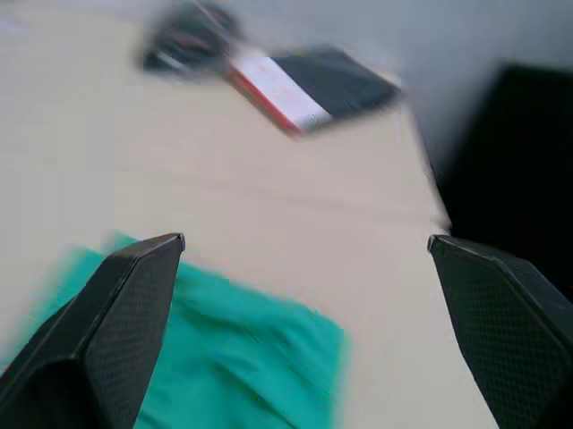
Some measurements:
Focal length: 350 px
Q1. Depth reading at the point at (194, 25)? (in centimeters) Tell me briefly.
A1. 57.5 cm, roughly.

Q2. Depth reading at the point at (241, 369)? (in centimeters) Tell me briefly.
A2. 20.7 cm, roughly.

Q3. Depth reading at the point at (508, 350)? (in centimeters) Tell me briefly.
A3. 6.7 cm, roughly.

Q4. Depth reading at the point at (495, 325)? (in centimeters) Tell me briefly.
A4. 7.2 cm, roughly.

Q5. Depth reading at the point at (409, 139)? (in centimeters) Tell me briefly.
A5. 53.2 cm, roughly.

Q6. Depth reading at the point at (492, 408)? (in centimeters) Tell me briefly.
A6. 7.2 cm, roughly.

